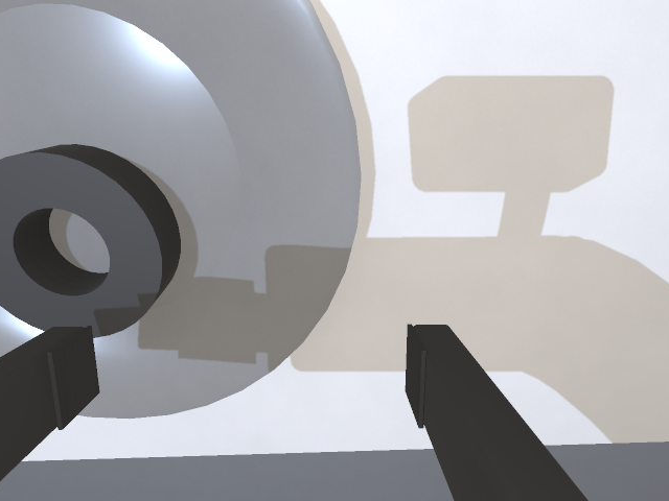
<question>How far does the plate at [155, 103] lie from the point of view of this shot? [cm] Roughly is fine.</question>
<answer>around 14 centimeters</answer>
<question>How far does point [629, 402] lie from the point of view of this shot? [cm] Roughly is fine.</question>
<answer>around 19 centimeters</answer>
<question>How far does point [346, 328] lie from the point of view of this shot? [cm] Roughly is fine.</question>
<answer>around 17 centimeters</answer>
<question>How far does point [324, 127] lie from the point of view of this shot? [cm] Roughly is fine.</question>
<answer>around 13 centimeters</answer>
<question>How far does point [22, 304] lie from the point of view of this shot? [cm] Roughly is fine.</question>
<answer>around 14 centimeters</answer>
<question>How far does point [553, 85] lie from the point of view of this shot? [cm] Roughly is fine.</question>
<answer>around 14 centimeters</answer>
